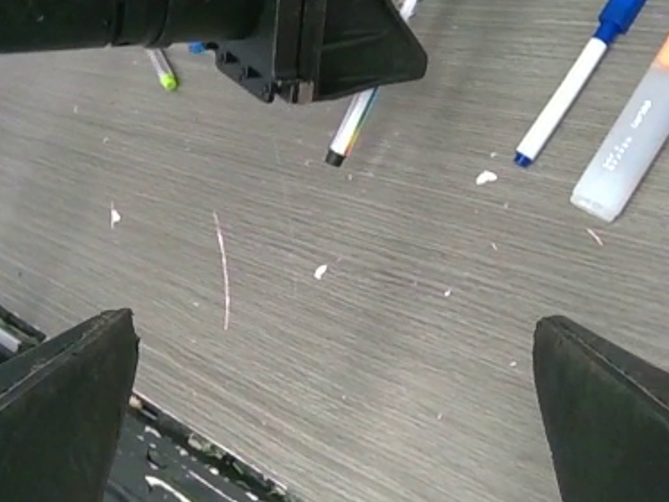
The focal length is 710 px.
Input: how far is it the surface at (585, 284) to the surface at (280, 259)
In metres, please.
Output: 0.178 m.
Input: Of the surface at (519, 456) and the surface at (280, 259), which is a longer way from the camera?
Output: The surface at (280, 259).
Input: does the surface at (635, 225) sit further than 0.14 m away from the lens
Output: Yep.
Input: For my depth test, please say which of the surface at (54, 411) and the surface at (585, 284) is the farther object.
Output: The surface at (585, 284).
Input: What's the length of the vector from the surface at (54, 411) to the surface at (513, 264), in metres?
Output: 0.268 m.
